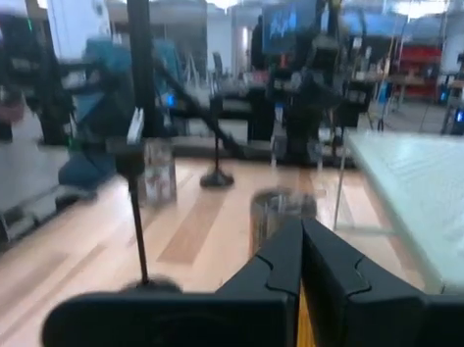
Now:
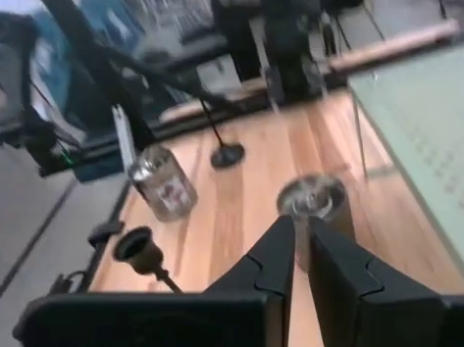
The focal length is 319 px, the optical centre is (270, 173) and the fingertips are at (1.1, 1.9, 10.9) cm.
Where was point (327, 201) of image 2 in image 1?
[296, 208]
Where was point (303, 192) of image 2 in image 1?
[278, 197]
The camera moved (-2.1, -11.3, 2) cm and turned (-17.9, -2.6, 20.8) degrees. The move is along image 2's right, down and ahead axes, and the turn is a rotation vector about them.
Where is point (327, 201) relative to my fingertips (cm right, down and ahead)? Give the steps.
In image 1: (296, 208)
Lens distortion: small
Without the rotation = (296, 208) rotated by (17.9, 2.6, -20.8) degrees = (304, 95)
Shift in y = 95 - 201 = -106 px
Pixels from centre = 95 - 173 = -78 px
Depth = (focal length * move down - pixels from centre * move ahead) / shift = (319 * (-11.3) - (-78) * 2) / (-106) = (-3604.7 - (-156)) / (-106) = -3448.7 / (-106) = 32.5 cm
Right of the camera = (x - centre x) * depth / focal length = (327 - 270) * 32.5 / 319 = 5.8 cm
Down from the camera = (y - centre y) * depth / focal length = (201 - 173) * 32.5 / 319 = 2.9 cm
From the fingertips = (right, down, depth) - fingertips = (5.8, 2.9, 32.5) - (1.1, 1.9, 10.9) = (4.7, 1.0, 21.6) cm
Would closing now pinch that exact spot? no
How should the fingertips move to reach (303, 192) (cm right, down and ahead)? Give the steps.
In image 1: (278, 197)
Lens distortion: small
Without the rotation = (278, 197) rotated by (17.9, 2.6, -20.8) degrees = (283, 91)
Shift in y = 91 - 192 = -101 px
Pixels from centre = 91 - 173 = -82 px
Depth = (focal length * move down - pixels from centre * move ahead) / shift = (319 * (-11.3) - (-82) * 2) / (-101) = (-3604.7 - (-164)) / (-101) = -3440.7 / (-101) = 34.1 cm
Right of the camera = (x - centre x) * depth / focal length = (303 - 270) * 34.1 / 319 = 3.5 cm
Down from the camera = (y - centre y) * depth / focal length = (192 - 173) * 34.1 / 319 = 2.0 cm
From the fingertips = (right, down, depth) - fingertips = (3.5, 2.0, 34.1) - (1.1, 1.9, 10.9) = (2.4, 0.1, 23.2) cm
Would closing now pinch that exact spot? no
